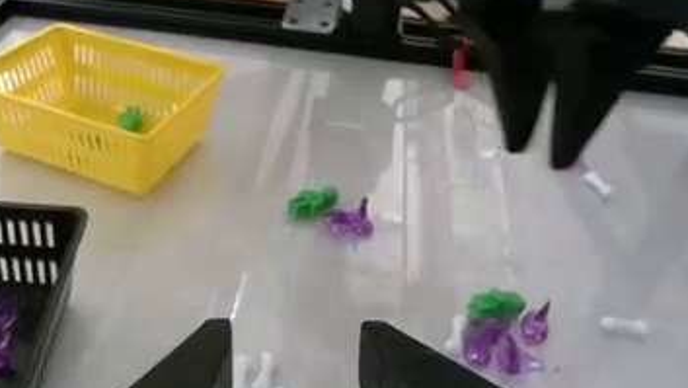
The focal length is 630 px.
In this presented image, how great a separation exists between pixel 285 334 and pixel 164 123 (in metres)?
0.153

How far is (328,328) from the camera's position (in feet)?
1.133

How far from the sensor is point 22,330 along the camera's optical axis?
302 millimetres

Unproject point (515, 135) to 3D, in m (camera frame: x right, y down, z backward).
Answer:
(0.087, -0.030, -0.349)

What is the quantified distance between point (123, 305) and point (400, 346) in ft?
0.900

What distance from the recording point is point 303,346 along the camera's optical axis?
33.2 cm

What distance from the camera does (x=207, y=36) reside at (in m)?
0.619

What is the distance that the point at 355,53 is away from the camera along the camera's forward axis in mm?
628

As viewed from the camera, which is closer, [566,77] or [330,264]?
[566,77]

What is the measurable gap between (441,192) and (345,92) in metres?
0.150

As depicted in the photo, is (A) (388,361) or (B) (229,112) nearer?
(A) (388,361)

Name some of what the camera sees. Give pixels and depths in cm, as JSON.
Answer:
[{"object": "Halloween trinkets", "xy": [494, 328], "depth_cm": 35.9}]

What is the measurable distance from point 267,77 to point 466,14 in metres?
0.275

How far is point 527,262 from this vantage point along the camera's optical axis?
1.366 feet

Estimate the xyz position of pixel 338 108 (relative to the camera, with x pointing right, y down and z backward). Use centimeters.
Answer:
(-0.7, -7.1, -54.2)

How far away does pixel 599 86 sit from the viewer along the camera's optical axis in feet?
0.983

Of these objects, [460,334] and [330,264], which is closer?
[460,334]

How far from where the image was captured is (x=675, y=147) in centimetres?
56.4
